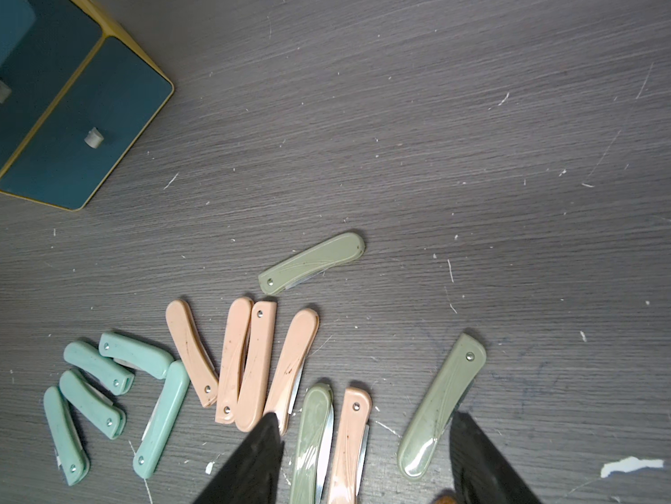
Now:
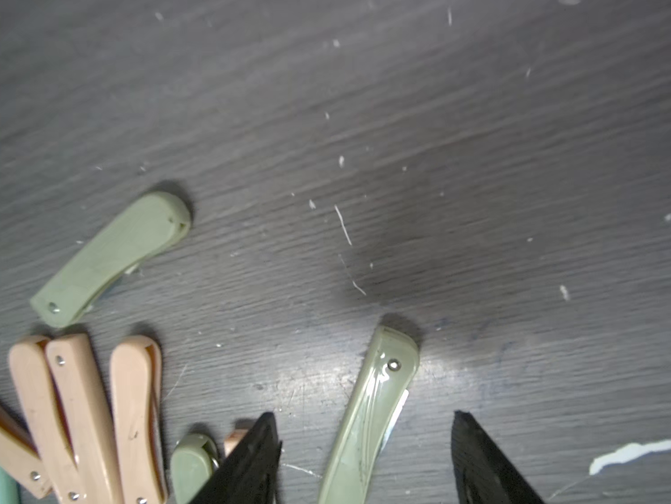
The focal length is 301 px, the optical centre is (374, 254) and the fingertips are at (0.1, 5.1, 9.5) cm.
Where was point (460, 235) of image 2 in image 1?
[519, 289]
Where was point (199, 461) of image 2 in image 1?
[325, 399]
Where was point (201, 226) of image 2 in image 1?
[367, 255]
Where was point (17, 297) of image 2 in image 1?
[243, 274]
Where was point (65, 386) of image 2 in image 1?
[257, 330]
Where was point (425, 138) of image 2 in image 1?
[505, 234]
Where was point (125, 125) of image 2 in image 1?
[342, 199]
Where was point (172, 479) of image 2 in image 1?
[298, 411]
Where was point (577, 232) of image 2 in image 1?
[591, 300]
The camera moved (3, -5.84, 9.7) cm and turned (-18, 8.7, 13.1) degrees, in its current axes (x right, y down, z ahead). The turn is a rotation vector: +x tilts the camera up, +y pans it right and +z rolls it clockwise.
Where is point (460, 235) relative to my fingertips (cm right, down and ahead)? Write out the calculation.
Match in image 1: (519, 289)
Lens distortion: small, but non-square pixels can throw off triangulation
Depth by eye ≈ 12.3 cm
Right of the camera = (x − centre x) × depth / focal length = (460 − 374) × 12.3 / 301 = 3.5 cm
Down from the camera = (y − centre y) × depth / focal length = (235 − 254) × 12.3 / 301 = -0.8 cm
From the fingertips = (right, down, depth) − fingertips = (3.5, -0.8, 12.3) − (0.1, 5.1, 9.5) = (3.4, -5.9, 2.8) cm
Would closing now pinch that exact spot? no
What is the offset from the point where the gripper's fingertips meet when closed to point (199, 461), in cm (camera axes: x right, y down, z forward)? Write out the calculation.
Match in image 1: (325, 399)
Lens distortion: small
Corrected for the turn = (325, 399) rotated by (18, -8.7, -13.1) degrees = (306, 309)
Shift in y = 309 − 461 = -152 px
Pixels from centre = 309 − 254 = 55 px
Depth = (focal length × move down − pixels from centre × move ahead) / shift = (301 × (-5.84) − 55 × 9.7) / (-152) = (-1757.84 − 533.5) / (-152) = -2291.34 / (-152) = 15.1 cm
Right of the camera ≈ -8.8 cm
Down from the camera ≈ 9.7 cm
From the fingertips = (right, down, depth) − fingertips = (-8.8, 9.7, 15.1) − (0.1, 5.1, 9.5) = (-8.9, 4.6, 5.6) cm
Would closing now pinch that exact spot? no
